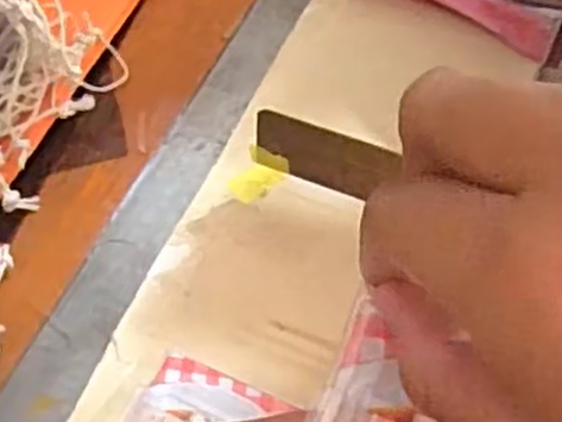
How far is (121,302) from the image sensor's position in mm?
472

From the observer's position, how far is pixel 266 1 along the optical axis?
0.617 meters

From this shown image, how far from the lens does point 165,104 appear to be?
563mm

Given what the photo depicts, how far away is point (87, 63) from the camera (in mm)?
567

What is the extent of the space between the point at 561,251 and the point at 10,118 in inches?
16.42

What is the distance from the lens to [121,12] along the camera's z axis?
59.8 cm

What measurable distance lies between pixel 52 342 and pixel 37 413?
3.8 cm

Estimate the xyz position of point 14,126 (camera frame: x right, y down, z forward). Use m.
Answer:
(-0.162, -0.051, 0.512)

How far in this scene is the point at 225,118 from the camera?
21.54 inches

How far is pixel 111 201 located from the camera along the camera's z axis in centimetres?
51.5

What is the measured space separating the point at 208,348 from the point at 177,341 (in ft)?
0.059

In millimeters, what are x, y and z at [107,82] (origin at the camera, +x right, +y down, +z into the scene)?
(-117, -87, 568)

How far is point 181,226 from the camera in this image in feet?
1.629

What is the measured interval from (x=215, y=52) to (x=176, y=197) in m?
0.132

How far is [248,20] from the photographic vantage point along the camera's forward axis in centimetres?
60.7

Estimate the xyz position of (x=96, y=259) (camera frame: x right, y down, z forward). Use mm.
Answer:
(-107, 28, 493)
